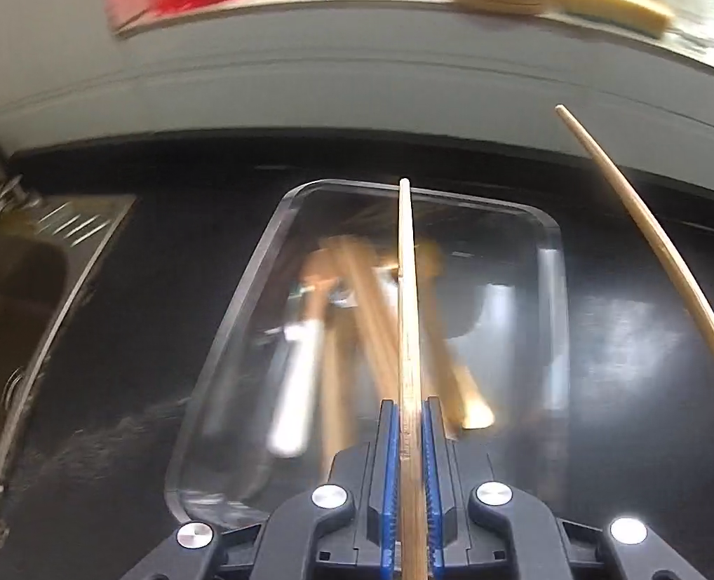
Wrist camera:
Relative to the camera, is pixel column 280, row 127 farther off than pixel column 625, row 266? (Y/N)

Y

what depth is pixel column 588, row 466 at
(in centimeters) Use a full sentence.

From where the picture was taken, pixel column 588, row 466 is about 23.7 cm away.

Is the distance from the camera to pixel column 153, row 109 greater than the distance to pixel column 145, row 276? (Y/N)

Y

